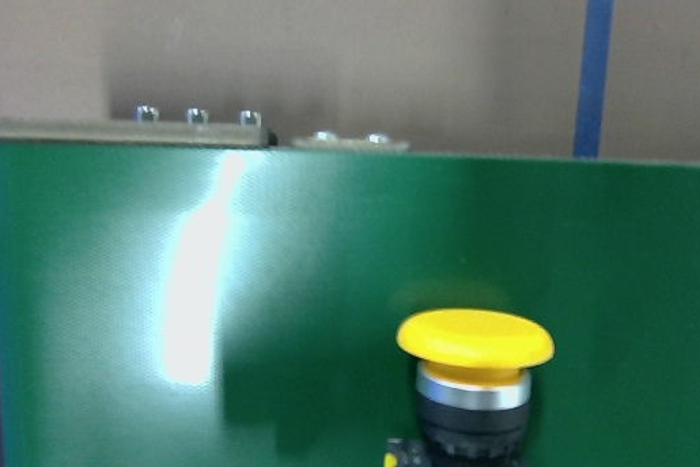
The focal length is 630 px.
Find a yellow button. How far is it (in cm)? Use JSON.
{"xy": [449, 336], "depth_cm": 16.9}
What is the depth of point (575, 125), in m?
0.243
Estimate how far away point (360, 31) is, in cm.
23.6
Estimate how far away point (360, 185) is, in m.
0.174
